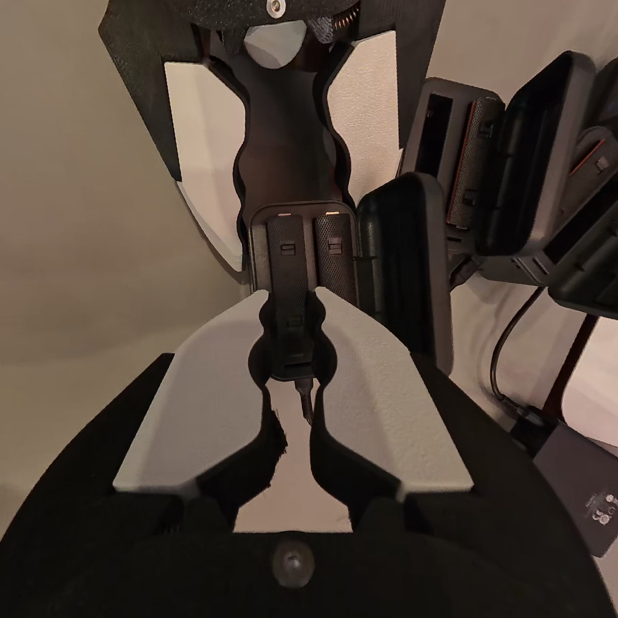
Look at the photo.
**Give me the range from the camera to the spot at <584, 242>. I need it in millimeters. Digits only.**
192

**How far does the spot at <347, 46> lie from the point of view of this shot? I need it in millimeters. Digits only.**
122

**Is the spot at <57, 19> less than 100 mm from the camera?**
no

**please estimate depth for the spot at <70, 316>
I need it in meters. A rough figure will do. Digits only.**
0.20

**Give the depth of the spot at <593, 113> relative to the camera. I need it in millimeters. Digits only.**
219

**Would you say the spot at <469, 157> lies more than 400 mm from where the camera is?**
no

